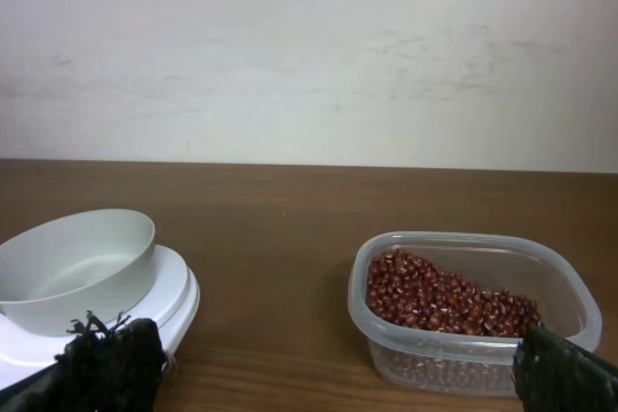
If I poke the scale at (17, 350) on its left side, will it slide toward the centre of the photo?
yes

If the camera pans left, will the bowl at (70, 269) drift toward the middle of the frame?
yes

